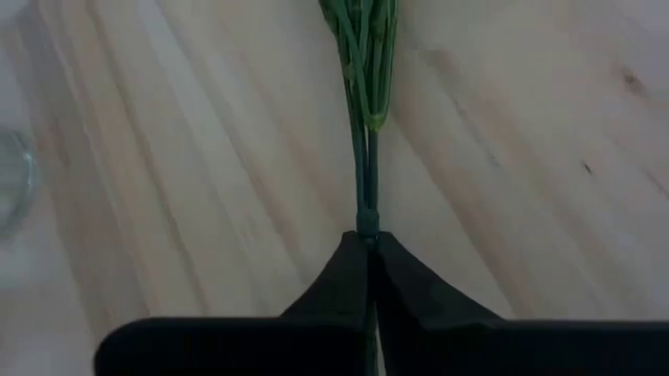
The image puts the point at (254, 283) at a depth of 12.1 cm.
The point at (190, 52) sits 14.4 cm from the camera.
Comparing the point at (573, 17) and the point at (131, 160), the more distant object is the point at (131, 160).
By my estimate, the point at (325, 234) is 11.8 cm from the camera.
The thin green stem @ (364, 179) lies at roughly 11.2 cm from the camera.
